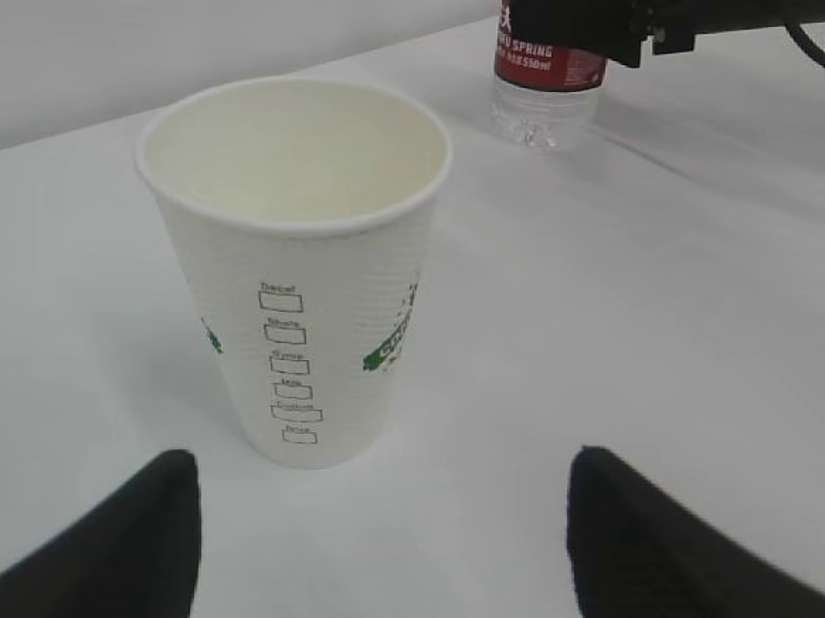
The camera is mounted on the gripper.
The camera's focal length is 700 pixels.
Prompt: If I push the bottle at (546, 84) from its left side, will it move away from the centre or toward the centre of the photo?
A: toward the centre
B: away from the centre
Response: B

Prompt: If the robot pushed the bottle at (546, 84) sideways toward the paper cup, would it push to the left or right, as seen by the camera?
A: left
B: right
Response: A

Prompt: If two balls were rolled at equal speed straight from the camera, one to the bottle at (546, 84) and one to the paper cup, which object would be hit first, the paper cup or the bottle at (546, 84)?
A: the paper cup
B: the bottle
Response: A

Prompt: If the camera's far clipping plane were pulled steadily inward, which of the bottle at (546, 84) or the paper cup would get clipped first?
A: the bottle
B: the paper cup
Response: A

